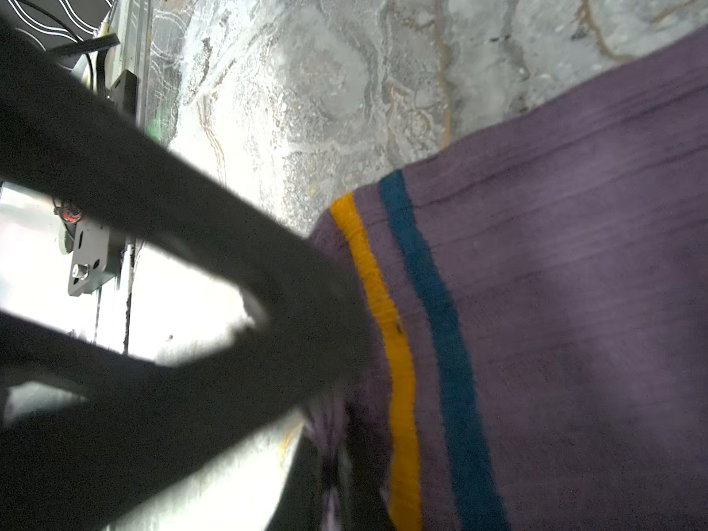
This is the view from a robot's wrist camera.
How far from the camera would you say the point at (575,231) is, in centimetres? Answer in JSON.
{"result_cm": 8.0}
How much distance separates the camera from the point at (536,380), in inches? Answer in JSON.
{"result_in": 3.1}
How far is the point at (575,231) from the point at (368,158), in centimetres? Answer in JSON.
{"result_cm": 7.0}
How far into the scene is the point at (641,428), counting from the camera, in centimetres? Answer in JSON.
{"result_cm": 6.8}
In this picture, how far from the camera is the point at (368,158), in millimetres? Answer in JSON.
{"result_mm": 117}
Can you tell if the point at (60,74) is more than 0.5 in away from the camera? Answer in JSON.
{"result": true}
